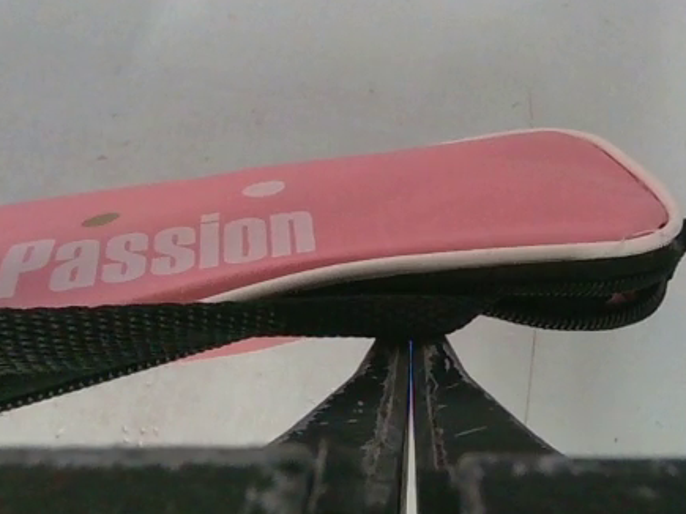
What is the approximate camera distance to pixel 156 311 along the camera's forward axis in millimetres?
114

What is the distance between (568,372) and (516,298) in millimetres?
122

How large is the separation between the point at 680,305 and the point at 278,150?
0.165 m

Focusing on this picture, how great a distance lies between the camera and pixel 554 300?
0.407 feet

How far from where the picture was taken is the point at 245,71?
28.8cm

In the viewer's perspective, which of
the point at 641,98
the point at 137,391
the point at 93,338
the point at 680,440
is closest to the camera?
the point at 93,338

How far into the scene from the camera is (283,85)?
0.284 m

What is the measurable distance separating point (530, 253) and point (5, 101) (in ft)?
0.819

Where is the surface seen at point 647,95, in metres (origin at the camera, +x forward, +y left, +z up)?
(0.269, -0.126, 0.067)

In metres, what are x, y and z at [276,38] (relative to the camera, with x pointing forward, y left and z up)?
(0.293, 0.027, 0.093)

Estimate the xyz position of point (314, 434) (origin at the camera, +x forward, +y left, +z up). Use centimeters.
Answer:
(8.6, 0.3, -2.2)

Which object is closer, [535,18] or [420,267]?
[420,267]

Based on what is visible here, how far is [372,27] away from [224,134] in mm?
79

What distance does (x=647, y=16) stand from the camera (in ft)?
0.928

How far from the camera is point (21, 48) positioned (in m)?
0.301

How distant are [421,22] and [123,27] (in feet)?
0.419

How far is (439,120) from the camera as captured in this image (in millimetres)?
273

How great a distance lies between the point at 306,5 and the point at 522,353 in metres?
0.175

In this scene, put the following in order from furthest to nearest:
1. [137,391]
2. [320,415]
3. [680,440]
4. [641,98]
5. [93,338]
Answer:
[641,98], [137,391], [680,440], [93,338], [320,415]

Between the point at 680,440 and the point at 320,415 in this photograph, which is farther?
the point at 680,440

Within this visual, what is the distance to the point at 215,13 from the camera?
11.81 inches

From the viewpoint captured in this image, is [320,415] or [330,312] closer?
[320,415]

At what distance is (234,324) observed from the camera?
0.388 feet
